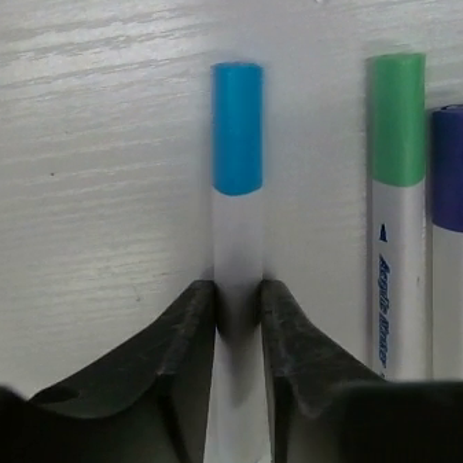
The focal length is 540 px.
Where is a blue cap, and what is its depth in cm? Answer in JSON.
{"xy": [456, 125], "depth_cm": 12.8}
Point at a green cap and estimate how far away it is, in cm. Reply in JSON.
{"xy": [396, 74], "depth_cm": 12.4}
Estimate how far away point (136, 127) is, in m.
0.134
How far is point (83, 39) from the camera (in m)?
0.127
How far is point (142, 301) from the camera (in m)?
0.151
